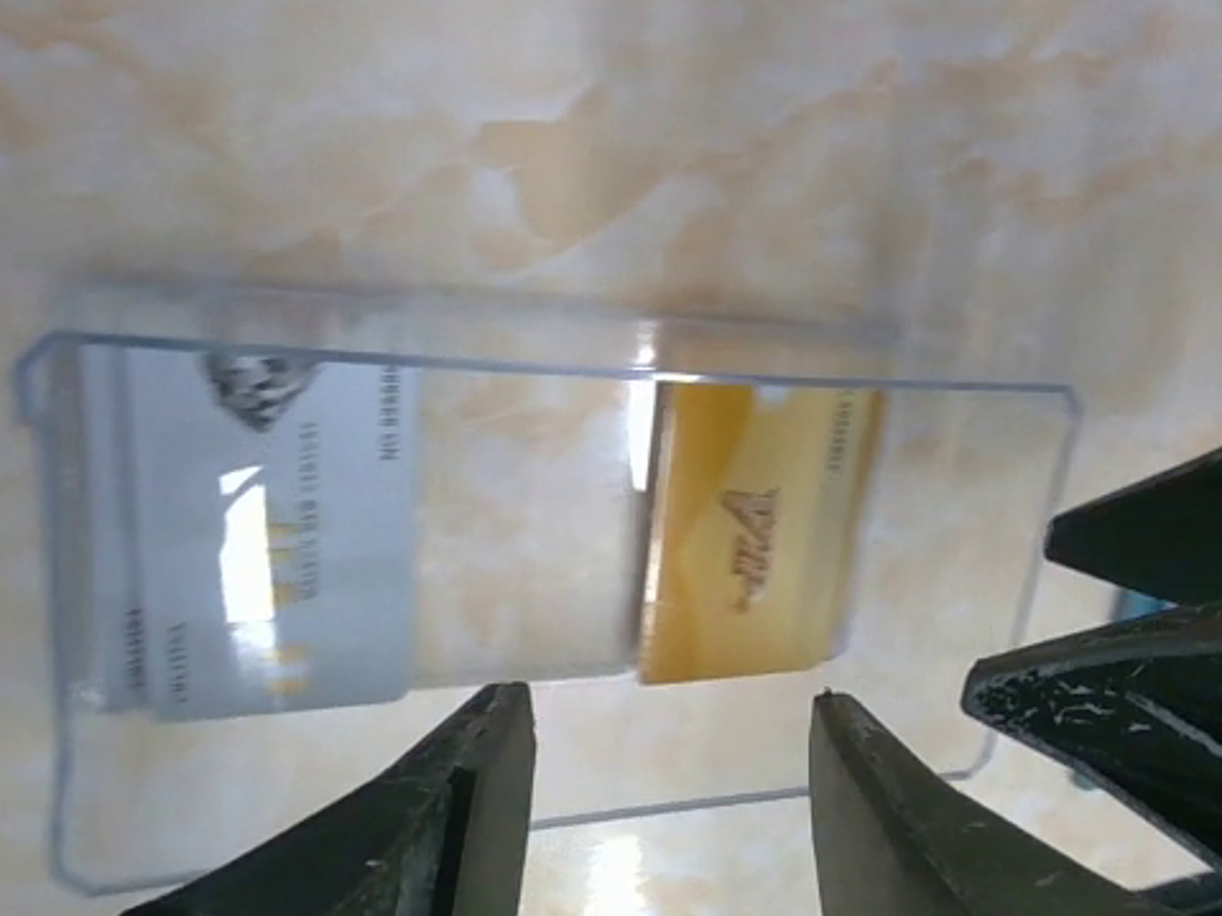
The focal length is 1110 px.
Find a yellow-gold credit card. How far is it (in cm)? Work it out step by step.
Pixel: (761, 450)
Edges: (748, 675), (771, 388)
Span in pixels = sqrt((771 - 748)**2 + (675 - 388)**2) = 288 px
Real span ~ 7.5 cm
Depth = focal length * real span / span in pixels = 1110 * 7.5 / 288 = 28.9 cm
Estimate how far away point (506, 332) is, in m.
0.240
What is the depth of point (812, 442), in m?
0.280
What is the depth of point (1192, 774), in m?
0.206
